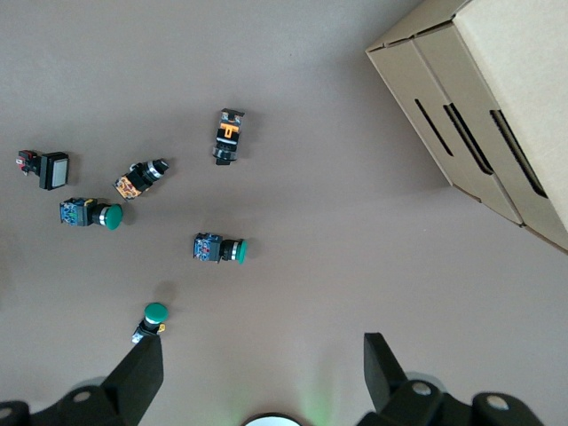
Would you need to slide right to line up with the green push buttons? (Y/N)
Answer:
N
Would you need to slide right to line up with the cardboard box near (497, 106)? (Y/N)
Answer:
Y
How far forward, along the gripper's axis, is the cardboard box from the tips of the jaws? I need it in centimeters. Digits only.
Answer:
9.9
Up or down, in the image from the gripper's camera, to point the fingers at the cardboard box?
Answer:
up
